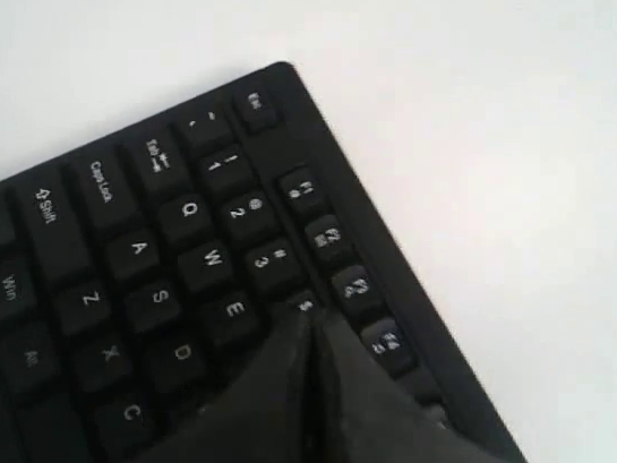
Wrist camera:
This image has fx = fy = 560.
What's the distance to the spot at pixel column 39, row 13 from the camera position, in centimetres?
about 22 centimetres
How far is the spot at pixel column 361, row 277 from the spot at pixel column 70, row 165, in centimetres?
about 10 centimetres
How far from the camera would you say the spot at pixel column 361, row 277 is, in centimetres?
about 17 centimetres
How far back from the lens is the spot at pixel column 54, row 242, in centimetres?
about 18 centimetres
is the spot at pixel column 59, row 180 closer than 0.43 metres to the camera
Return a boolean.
true
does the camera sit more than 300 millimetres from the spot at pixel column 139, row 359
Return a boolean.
false
